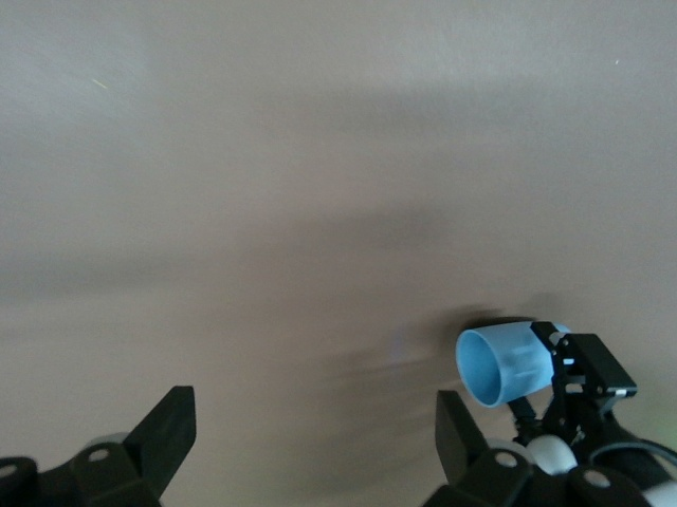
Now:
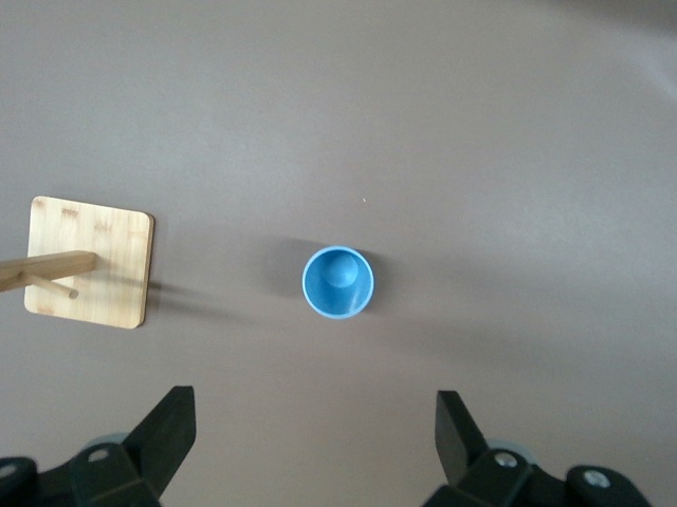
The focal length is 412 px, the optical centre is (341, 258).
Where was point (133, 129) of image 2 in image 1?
out of view
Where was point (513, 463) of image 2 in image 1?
on the gripper
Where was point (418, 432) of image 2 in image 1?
[316, 392]
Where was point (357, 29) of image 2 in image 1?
out of view
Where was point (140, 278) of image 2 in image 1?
out of view
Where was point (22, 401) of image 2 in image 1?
out of view
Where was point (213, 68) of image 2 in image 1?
out of view
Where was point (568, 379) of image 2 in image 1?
[490, 271]
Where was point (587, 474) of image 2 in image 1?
on the gripper
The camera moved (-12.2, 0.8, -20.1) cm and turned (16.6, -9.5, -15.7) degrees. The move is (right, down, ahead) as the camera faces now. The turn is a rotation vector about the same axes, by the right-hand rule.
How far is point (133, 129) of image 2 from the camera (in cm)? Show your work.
Same point in image 1: out of view, so can't triangulate
Depth ~ 53.7 cm
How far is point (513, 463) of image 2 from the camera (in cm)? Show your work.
Same point in image 1: it moves with the camera, so can't triangulate
Depth ~ 10.2 cm
